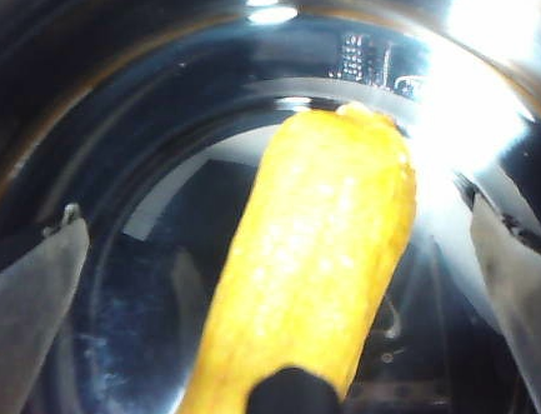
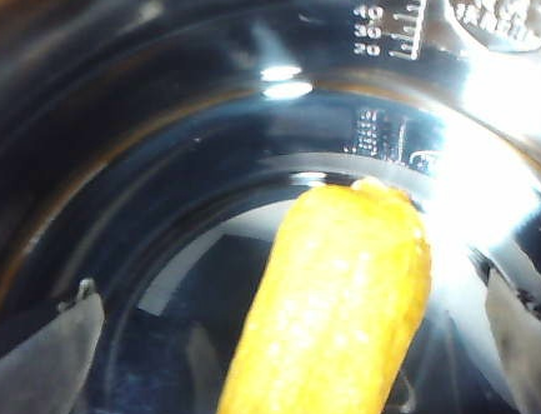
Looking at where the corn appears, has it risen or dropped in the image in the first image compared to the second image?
Risen.
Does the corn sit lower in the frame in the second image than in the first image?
Yes.
